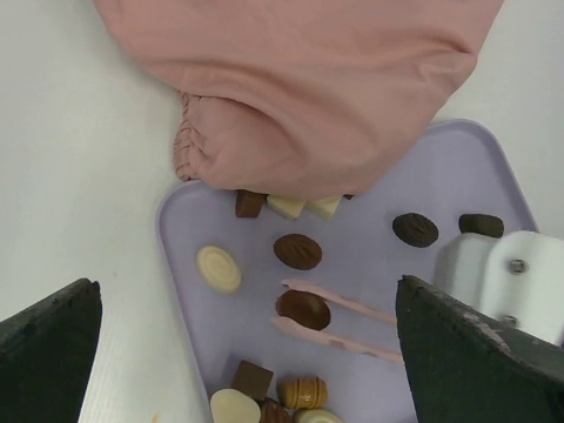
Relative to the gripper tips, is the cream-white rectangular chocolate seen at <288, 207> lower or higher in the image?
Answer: higher
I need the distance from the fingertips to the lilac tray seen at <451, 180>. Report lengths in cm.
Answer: 33.7
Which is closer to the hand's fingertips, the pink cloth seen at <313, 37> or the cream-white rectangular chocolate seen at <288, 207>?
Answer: cream-white rectangular chocolate
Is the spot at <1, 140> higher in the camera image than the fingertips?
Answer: yes
